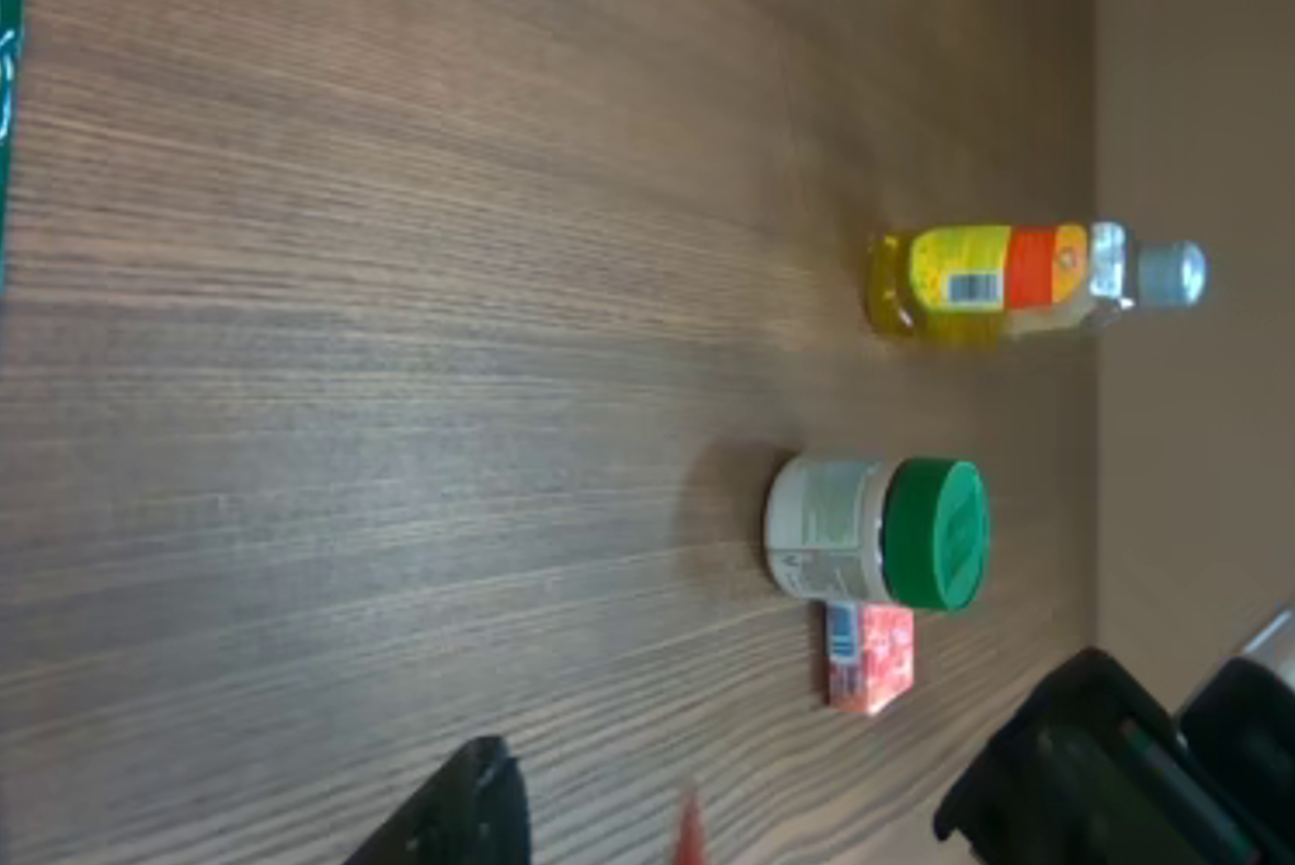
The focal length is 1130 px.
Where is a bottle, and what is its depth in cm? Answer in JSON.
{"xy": [970, 286], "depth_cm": 55.9}
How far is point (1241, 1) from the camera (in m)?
0.948
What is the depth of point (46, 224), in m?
0.242
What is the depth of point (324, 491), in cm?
30.3
